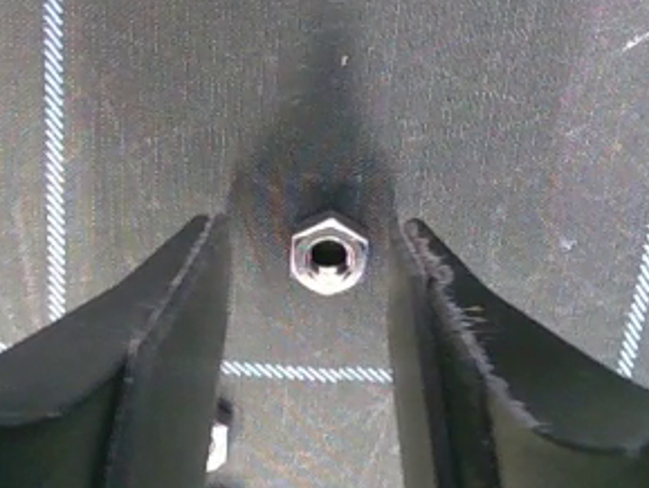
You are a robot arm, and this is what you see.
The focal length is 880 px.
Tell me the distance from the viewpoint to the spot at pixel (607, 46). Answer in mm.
Roughly 145 mm.
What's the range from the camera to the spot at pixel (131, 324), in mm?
About 96 mm from the camera.
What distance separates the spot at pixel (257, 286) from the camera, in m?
Approximately 0.16 m.
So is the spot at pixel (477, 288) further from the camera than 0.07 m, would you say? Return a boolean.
True
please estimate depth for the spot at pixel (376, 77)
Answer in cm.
The spot at pixel (376, 77) sits about 15 cm away.
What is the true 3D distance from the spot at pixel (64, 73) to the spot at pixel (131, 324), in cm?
My estimate is 7 cm.
